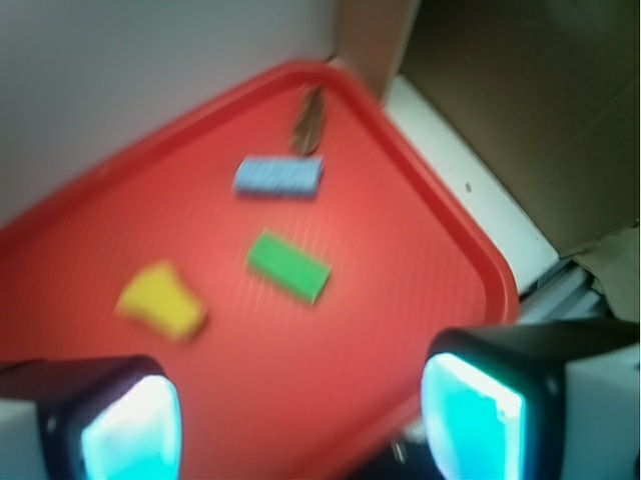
Q1. Sorting the green block at (276, 259) and the yellow sponge at (154, 299) by pixel x in ascending order, which comes first, the yellow sponge at (154, 299) or the green block at (276, 259)?
A1. the yellow sponge

Q2. If the picture were mirrored vertically, on which side of the blue sponge at (261, 175) would the yellow sponge at (154, 299) show up, left or right?
A2. left

